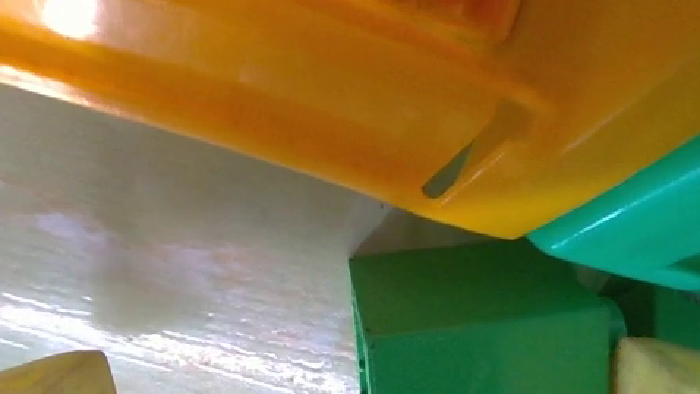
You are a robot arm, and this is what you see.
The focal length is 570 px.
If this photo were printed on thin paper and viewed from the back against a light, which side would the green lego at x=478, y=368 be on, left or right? left
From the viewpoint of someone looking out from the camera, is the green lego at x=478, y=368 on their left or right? right
